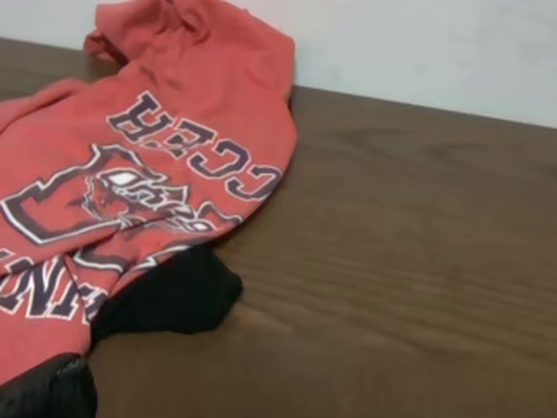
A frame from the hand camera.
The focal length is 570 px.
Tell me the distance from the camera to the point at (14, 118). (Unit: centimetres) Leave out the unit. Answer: 42.0
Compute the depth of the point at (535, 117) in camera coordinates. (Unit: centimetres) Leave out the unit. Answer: 58.1
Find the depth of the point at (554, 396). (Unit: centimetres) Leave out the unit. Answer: 29.2
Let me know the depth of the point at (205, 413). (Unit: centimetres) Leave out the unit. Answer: 28.0
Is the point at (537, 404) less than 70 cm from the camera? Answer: yes
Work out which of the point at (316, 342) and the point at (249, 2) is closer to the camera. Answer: point at (316, 342)
